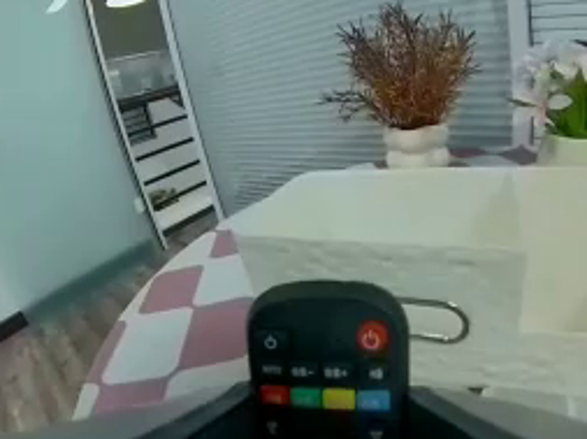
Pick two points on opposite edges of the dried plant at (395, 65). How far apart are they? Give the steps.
True span ~ 18.0 cm
Edges: (344, 51), (462, 84)
Apparent span = sqrt((462 - 344)**2 + (84 - 51)**2) = 123 px
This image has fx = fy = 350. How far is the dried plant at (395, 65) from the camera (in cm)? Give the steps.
Distance from the camera = focal length * true span / apparent span = 350 * 18.0 / 123 = 51.2 cm
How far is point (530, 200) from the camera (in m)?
0.21
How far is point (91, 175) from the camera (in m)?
1.67
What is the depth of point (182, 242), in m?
2.18
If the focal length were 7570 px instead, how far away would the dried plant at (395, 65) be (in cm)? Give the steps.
Distance from the camera = focal length * true span / apparent span = 7570 * 18.0 / 123 = 1107.8 cm
